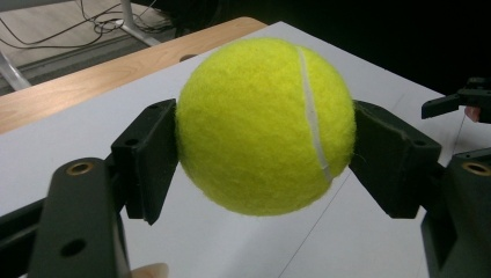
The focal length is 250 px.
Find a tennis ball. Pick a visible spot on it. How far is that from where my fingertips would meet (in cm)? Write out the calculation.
Where the fingertips would meet: pixel (256, 128), depth ≈ 10.8 cm
Tennis ball: pixel (264, 115), depth ≈ 7.9 cm
Ahead = object depth − fingertip depth = 7.9 − 10.8 = -2.9 cm
Right of the fingertips ≈ 0.1 cm
Down from the fingertips ≈ -0.3 cm
Total distance = √(ahead² + right² + down²) = √((-2.9)² + 0.1² + (-0.3)²) = 2.9 cm
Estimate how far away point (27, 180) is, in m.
0.234
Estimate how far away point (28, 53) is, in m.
1.528
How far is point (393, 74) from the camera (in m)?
0.476
